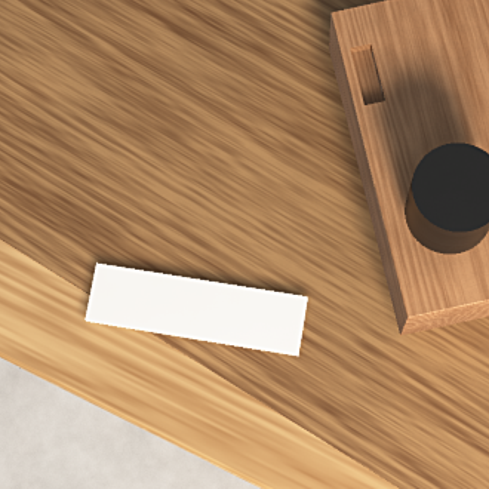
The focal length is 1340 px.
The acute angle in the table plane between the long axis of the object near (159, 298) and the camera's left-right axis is 10°.
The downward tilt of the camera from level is 76°.
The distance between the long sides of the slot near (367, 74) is 1.1cm.
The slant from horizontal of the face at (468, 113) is 0°.
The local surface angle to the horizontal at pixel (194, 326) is 0°.
